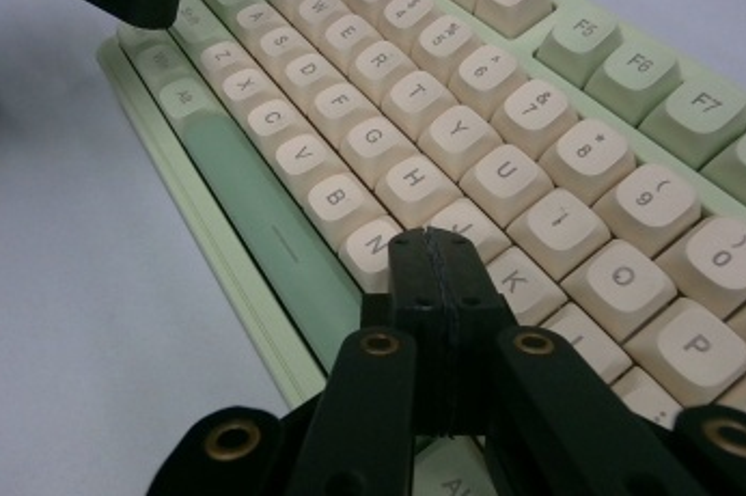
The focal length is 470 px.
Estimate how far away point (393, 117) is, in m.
0.141
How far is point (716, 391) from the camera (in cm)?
9.1
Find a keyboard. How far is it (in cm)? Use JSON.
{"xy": [356, 111], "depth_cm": 14.0}
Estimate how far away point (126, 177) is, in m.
0.182
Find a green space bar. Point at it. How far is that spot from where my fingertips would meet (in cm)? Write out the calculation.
Where the fingertips would meet: at (422, 264), depth ≈ 11.2 cm
Green space bar: at (318, 292), depth ≈ 11.6 cm
Forward = object depth - fingertip depth = 11.6 - 11.2 = 0.4 cm
Right of the fingertips ≈ -2.5 cm
Down from the fingertips ≈ 0.7 cm
Straight-line distance = sqrt(forward^2 + right^2 + down^2) = sqrt(0.4^2 + (-2.5)^2 + 0.7^2) = 2.6 cm
